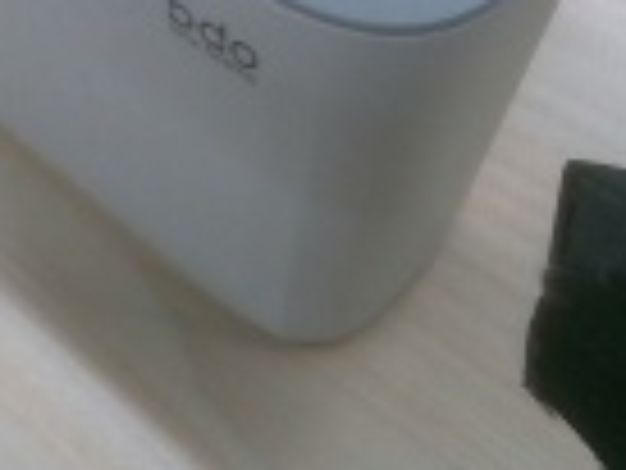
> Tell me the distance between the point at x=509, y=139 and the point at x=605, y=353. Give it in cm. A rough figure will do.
20 cm
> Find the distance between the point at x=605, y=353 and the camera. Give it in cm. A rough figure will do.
Estimated at 10 cm.
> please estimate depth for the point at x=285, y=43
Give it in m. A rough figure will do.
Approximately 0.16 m.
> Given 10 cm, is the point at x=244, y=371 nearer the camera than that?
no
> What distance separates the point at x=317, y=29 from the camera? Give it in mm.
The point at x=317, y=29 sits about 151 mm away.
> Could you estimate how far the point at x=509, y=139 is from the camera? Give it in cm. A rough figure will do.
Its depth is about 29 cm.
